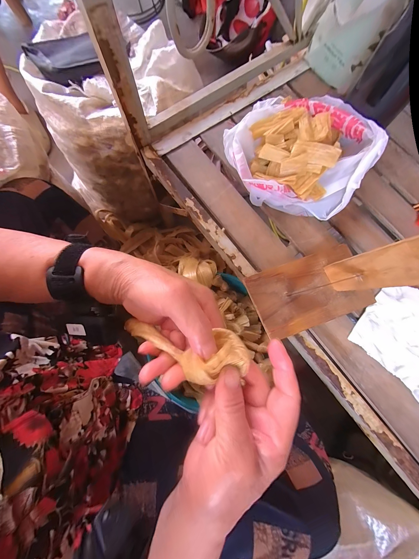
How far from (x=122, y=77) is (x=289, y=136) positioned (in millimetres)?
254

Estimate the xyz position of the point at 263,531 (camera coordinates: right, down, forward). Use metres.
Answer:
(0.058, 0.271, 0.226)

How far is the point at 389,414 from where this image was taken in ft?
0.96

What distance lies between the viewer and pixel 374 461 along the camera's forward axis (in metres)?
0.55

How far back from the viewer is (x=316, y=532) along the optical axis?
0.730ft

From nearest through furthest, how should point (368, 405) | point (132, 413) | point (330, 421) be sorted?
point (368, 405) < point (132, 413) < point (330, 421)

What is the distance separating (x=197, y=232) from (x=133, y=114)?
1.335 feet

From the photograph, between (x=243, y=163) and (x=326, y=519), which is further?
(x=243, y=163)

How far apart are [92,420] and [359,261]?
0.38m

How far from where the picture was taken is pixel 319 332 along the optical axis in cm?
31.4

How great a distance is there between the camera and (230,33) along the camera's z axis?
35.81 inches

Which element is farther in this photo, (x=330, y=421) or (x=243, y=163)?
(x=330, y=421)

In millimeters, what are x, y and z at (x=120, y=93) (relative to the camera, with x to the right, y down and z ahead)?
(-123, -256, 290)

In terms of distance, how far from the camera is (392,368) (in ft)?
0.98

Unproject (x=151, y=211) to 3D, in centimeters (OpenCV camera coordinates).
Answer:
(-17.7, -20.7, 64.1)

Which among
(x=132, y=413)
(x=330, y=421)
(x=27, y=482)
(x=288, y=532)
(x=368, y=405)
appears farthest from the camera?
(x=330, y=421)

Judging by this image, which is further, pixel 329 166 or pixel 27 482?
pixel 329 166

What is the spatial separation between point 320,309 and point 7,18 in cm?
170.4

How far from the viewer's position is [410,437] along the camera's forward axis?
28.9 centimetres

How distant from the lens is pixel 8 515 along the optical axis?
0.481 ft

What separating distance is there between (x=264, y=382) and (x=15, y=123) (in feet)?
1.62

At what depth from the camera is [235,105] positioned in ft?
1.32

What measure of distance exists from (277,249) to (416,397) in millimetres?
281
